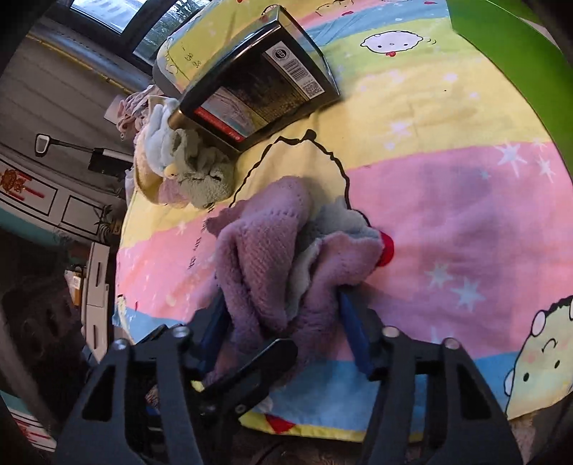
**From where this photo was taken, how far away is the purple towel located at <265, 258>?**
9.2 centimetres

**From where this photo was taken, how far away is the spot at <388, 194>?**
12.1 centimetres

**From where this photo was taken, how far away is the spot at <392, 63>?**
14.8 centimetres

**From where this photo was taken, how far away is the spot at <395, 264>?**
10.6 centimetres

**From where this photo was taken, how far away is the spot at <407, 120>?**
12.7 centimetres

